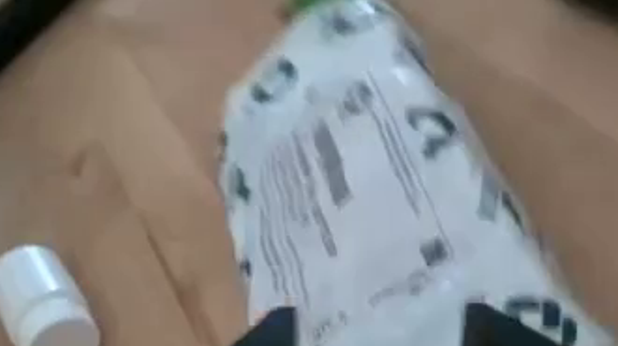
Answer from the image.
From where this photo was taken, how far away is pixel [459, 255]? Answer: Approximately 7.1 in.
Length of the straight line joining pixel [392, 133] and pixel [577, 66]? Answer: Approximately 3.7 in.
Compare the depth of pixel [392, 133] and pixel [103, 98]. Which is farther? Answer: Pixel [103, 98].
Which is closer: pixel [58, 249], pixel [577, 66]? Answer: Pixel [577, 66].
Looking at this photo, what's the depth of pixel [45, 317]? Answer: Approximately 11.3 in.
